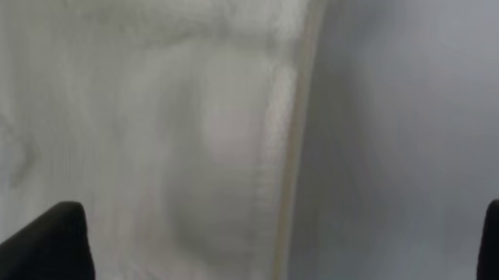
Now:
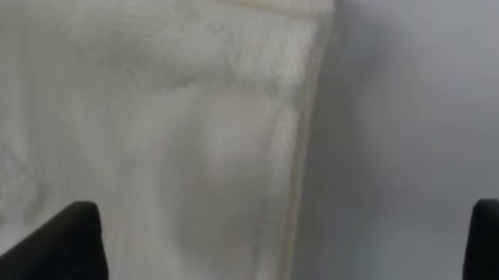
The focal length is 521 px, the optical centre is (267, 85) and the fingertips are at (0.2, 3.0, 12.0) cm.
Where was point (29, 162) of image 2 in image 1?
[16, 121]
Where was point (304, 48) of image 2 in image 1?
[303, 1]
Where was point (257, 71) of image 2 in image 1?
[253, 25]
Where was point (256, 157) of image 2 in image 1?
[253, 120]
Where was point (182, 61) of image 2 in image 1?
[174, 14]
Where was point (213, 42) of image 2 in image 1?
out of view
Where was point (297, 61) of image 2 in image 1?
[296, 14]
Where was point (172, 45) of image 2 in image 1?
out of view
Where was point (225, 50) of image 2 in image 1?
[220, 4]
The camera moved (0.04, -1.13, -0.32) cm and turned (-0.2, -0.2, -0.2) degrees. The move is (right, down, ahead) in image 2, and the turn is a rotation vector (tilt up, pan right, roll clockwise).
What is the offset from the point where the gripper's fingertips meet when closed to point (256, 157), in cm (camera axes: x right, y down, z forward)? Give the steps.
Same point in image 1: (253, 120)
Lens distortion: small
With the camera's turn undone = (253, 120) rotated by (0.2, 0.2, 0.2) degrees = (255, 118)
Disparity in y = 118 - 157 = -39 px
Pixels from centre = 118 - 85 = 33 px
Depth = (focal length × move down - pixels from centre × move ahead) / disparity = (521 × (-1.13) - 33 × (-0.32)) / (-39) = (-588.73 - (-10.56)) / (-39) = -578.17 / (-39) = 14.8 cm
Right of the camera = (x - centre x) × depth / focal length = (256 - 267) × 14.8 / 521 = -0.3 cm
Down from the camera = (y - centre y) × depth / focal length = (157 - 85) × 14.8 / 521 = 2.0 cm
Offset = (right, down, depth) - fingertips = (-0.3, 2.0, 14.8) - (0.2, 3.0, 12.0) = (-0.5, -1.0, 2.8) cm
Between the fingers? no
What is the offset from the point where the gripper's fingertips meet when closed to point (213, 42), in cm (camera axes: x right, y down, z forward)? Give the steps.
Same point in image 1: out of view, so can't triangulate
Estimated depth ≈ 14.2 cm
Right of the camera = (x - centre x) × depth / focal length = (213 - 267) × 14.2 / 521 = -1.5 cm
Down from the camera = (y - centre y) × depth / focal length = (42 - 85) × 14.2 / 521 = -1.2 cm
Offset = (right, down, depth) - fingertips = (-1.5, -1.2, 14.2) - (0.2, 3.0, 12.0) = (-1.7, -4.2, 2.2) cm
Between the fingers? no
